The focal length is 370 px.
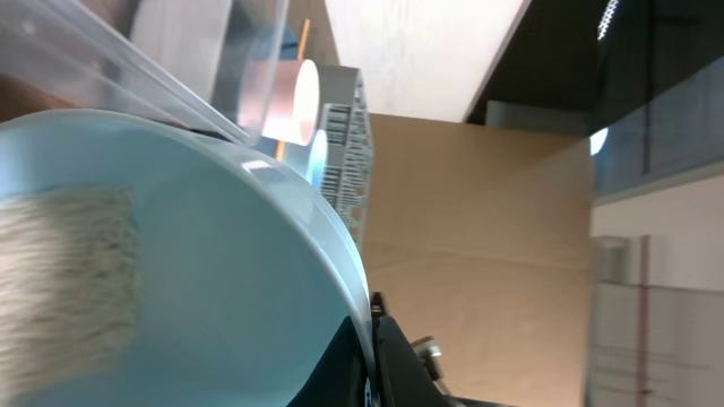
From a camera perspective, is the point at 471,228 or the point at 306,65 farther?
the point at 471,228

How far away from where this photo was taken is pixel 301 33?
40.8 centimetres

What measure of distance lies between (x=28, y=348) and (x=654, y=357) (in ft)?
9.477

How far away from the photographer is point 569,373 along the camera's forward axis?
103.3cm

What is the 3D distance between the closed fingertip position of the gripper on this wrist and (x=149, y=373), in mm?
88

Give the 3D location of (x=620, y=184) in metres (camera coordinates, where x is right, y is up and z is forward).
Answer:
(1.458, 0.111, 2.080)

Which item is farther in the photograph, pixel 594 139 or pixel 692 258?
pixel 692 258

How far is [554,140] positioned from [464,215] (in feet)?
1.177

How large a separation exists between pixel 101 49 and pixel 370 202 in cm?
106.3

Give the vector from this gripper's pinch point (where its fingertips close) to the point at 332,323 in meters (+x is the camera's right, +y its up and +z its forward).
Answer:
(-0.010, -0.005, 0.024)

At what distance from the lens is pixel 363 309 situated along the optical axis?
0.260 ft

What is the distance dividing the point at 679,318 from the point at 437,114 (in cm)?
196.9

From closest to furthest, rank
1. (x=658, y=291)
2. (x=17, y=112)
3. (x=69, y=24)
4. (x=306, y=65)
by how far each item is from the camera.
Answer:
1. (x=69, y=24)
2. (x=17, y=112)
3. (x=306, y=65)
4. (x=658, y=291)

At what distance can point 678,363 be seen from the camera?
204.8 centimetres

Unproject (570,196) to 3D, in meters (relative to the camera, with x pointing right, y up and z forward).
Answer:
(0.614, 0.024, 1.092)

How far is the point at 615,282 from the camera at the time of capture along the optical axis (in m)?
2.307

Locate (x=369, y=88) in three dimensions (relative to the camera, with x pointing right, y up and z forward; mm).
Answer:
(12, 320, 1019)

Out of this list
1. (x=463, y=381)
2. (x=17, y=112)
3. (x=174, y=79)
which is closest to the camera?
(x=174, y=79)

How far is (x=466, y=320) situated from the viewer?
3.549 ft

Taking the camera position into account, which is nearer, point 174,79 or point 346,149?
point 174,79

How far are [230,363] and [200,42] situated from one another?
18.0cm

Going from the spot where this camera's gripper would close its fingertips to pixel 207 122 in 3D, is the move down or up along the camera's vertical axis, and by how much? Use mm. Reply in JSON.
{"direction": "up", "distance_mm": 71}

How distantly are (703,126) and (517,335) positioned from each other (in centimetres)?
150.7

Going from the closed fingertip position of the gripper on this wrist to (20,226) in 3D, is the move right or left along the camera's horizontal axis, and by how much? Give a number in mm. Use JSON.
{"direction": "left", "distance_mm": 102}

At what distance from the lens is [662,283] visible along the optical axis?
2045 millimetres

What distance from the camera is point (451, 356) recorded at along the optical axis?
1071 millimetres

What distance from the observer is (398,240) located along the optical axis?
1142mm
